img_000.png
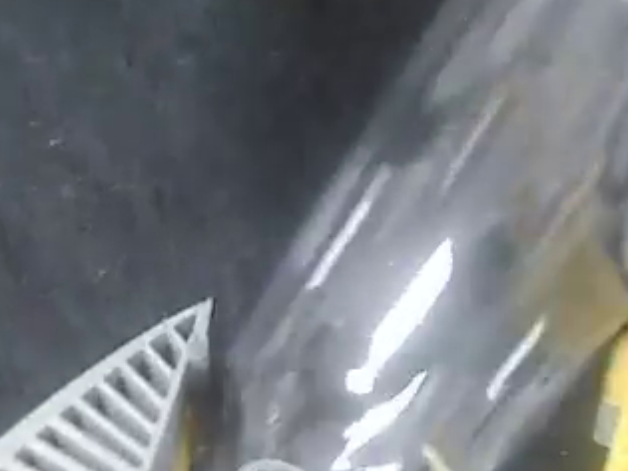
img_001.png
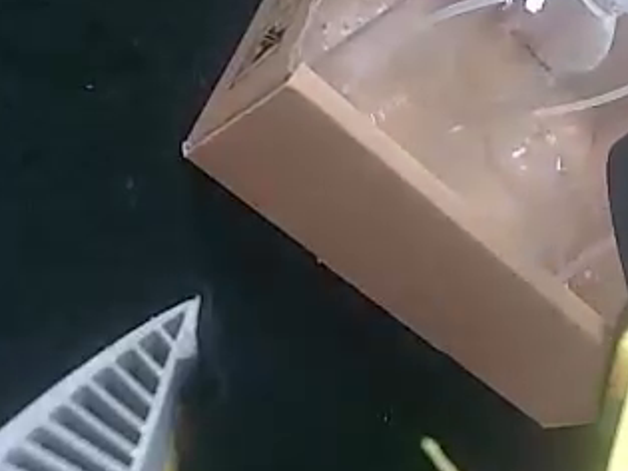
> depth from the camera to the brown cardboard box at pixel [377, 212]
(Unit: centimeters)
23.3 centimeters
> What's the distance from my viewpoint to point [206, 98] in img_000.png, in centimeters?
13.2 centimeters
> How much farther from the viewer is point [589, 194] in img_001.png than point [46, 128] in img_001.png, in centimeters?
12.9 centimeters
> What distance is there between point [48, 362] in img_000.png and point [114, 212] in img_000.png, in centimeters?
3.1 centimeters
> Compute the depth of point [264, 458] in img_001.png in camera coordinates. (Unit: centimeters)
23.2 centimeters
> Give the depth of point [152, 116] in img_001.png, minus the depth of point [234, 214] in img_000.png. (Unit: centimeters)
10.5 centimeters
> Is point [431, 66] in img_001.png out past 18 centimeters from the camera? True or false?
true
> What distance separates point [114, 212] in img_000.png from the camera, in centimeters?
14.0 centimeters
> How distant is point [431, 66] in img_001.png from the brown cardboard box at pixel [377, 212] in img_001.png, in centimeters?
10.3 centimeters
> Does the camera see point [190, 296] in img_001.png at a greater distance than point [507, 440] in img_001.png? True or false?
false
